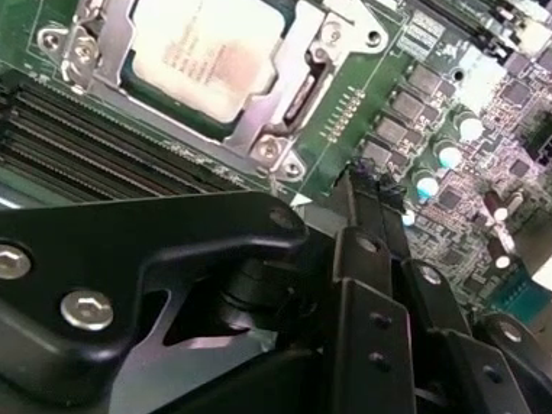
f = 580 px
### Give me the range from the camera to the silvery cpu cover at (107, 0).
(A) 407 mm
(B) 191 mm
(B) 191 mm

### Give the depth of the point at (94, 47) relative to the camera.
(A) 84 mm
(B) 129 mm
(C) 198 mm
(C) 198 mm

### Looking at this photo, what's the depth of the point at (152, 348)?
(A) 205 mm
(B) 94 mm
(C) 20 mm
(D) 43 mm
(B) 94 mm

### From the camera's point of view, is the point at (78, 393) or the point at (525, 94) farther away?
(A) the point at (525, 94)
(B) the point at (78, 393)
(A) the point at (525, 94)

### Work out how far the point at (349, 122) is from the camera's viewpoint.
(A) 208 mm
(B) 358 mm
(A) 208 mm

